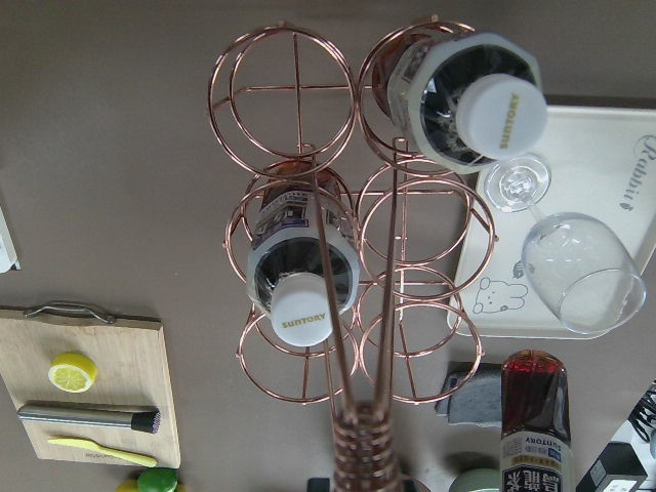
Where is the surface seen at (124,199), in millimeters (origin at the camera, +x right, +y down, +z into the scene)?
(-228, -55, 534)

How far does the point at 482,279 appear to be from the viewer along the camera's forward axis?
0.590 metres

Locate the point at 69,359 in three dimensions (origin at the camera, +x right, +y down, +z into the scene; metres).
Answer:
(-0.349, 0.149, 0.641)

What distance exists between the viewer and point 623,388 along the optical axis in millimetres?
703

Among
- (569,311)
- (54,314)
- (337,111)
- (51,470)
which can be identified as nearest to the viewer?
(569,311)

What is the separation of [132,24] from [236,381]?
49.0cm

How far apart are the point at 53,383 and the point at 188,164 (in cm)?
41.6

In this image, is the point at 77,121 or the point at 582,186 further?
the point at 582,186

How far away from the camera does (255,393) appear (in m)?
0.721

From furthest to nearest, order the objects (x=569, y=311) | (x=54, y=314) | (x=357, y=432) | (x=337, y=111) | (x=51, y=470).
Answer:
1. (x=51, y=470)
2. (x=54, y=314)
3. (x=337, y=111)
4. (x=569, y=311)
5. (x=357, y=432)

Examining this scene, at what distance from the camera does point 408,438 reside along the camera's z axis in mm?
781

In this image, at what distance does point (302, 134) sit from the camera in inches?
19.22

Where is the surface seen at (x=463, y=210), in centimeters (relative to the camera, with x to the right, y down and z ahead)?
(15.2, -4.3, 53.6)

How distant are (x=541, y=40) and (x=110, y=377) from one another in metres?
0.677

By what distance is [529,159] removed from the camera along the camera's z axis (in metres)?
0.496

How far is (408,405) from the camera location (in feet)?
2.404

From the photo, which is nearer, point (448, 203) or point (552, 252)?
point (552, 252)

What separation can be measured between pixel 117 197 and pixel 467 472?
0.711 meters

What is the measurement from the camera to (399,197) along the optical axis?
1.736 feet

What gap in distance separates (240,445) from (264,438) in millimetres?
48

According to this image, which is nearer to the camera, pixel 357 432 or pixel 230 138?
pixel 357 432

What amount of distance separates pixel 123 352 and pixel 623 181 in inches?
25.60

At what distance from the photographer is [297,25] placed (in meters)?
0.429
